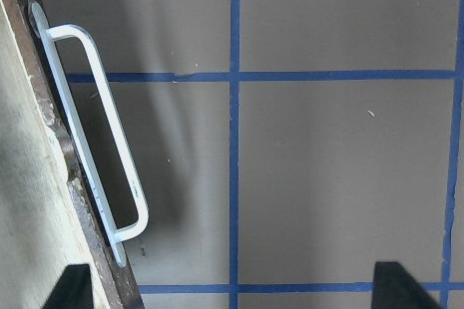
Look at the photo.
The handle has a width of 3.8 cm.
Relative to the camera, the handle sits at a depth of 33.3 cm.
The longest visible dimension of the handle is 16.4 cm.
